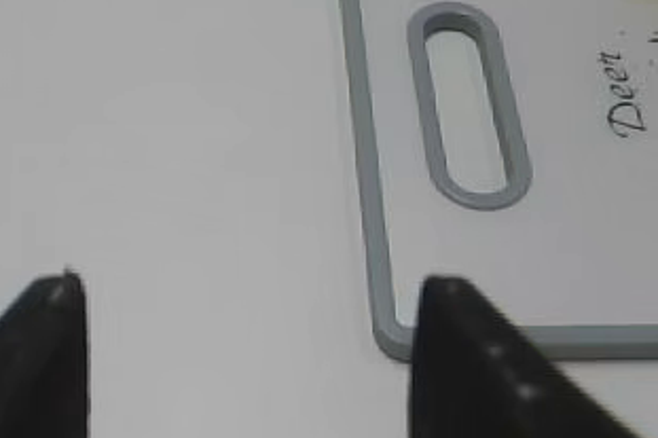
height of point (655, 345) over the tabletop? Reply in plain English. Its height is 0.0 in.
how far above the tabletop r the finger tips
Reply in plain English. The tips are 9.2 in up.
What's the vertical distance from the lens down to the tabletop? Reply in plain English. It's 13.6 in up.
